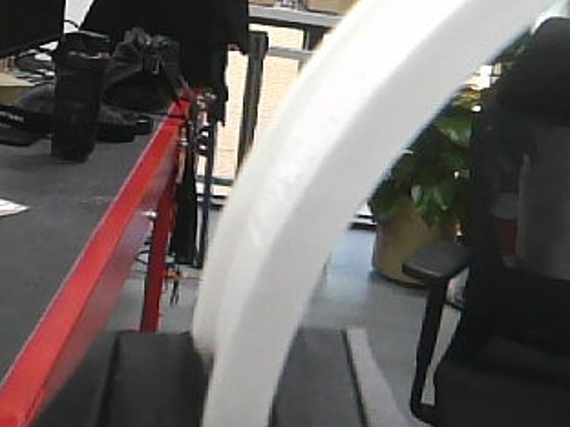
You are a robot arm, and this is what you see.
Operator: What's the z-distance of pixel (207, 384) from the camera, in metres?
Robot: Depth: 0.096m.
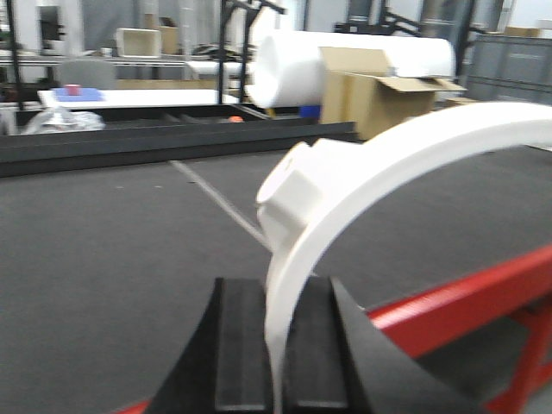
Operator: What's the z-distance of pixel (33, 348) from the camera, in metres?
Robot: Depth: 0.580m.
